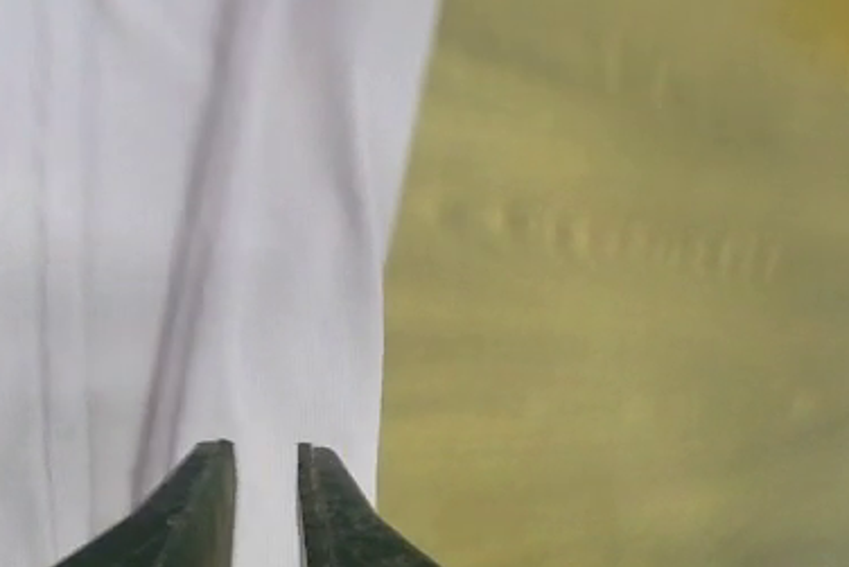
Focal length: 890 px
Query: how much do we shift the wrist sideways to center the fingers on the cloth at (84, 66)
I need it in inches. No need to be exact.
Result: 2 inches left
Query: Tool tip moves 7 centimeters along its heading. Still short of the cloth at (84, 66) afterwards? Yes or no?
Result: yes
